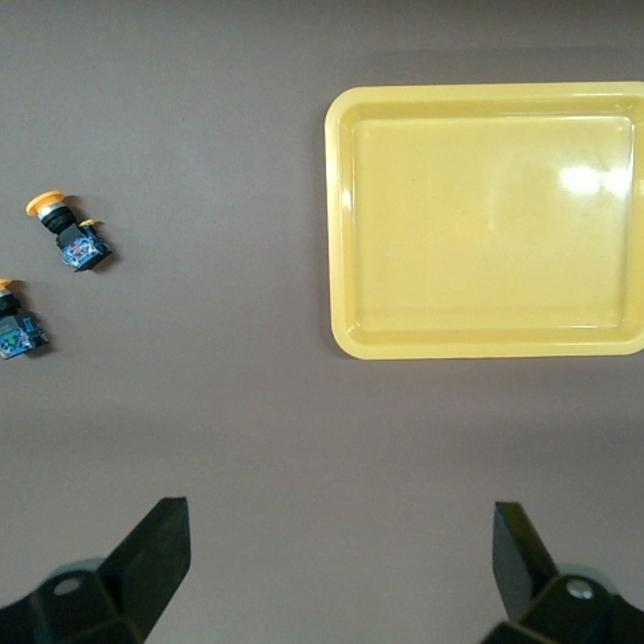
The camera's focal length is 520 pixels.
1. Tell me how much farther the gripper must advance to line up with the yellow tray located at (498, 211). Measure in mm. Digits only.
387
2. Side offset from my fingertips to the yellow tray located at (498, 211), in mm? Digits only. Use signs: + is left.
-136
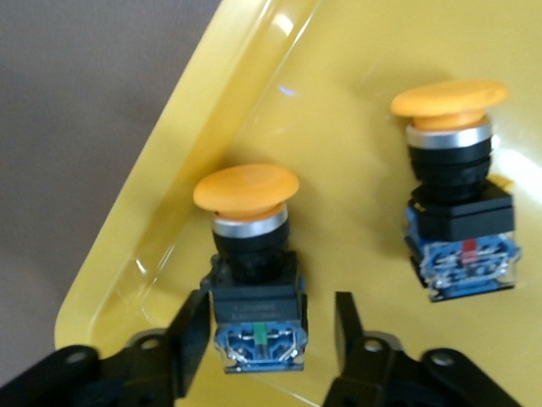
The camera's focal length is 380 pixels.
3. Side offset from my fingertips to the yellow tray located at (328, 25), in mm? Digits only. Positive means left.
-22
